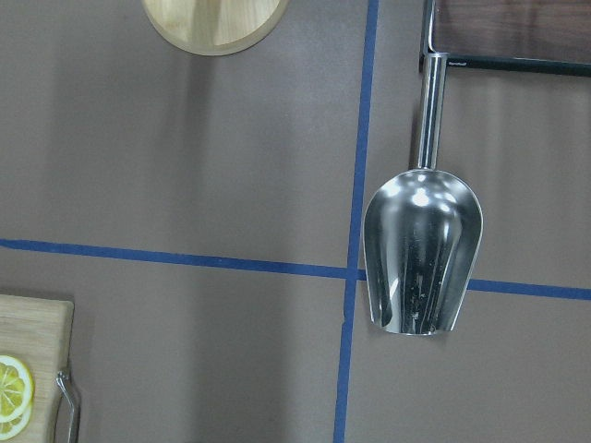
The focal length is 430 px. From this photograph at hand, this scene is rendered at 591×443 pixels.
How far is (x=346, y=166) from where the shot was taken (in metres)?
0.404

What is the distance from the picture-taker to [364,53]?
1.351ft

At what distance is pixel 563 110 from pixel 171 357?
43.3 centimetres

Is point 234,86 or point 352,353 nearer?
point 352,353

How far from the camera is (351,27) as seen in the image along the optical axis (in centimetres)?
41.5

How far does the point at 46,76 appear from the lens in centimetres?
43.0

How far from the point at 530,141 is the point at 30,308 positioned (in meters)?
0.490

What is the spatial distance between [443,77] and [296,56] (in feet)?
0.471

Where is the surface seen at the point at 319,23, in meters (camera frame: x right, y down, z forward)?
(0.023, -0.192, 0.417)

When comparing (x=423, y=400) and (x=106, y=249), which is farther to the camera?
(x=106, y=249)

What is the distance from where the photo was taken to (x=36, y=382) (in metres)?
0.389

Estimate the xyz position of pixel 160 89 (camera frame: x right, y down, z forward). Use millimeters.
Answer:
(-135, -129, 422)

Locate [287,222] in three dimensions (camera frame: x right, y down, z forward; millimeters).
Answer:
(-9, 3, 404)

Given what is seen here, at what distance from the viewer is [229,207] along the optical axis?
0.408m

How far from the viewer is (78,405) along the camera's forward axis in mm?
402

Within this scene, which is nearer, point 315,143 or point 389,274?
point 389,274

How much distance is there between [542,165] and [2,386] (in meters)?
0.532

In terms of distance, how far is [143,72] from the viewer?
42.4cm

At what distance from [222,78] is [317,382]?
303 mm

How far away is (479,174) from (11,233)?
0.455 m

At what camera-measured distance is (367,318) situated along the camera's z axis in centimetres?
39.2
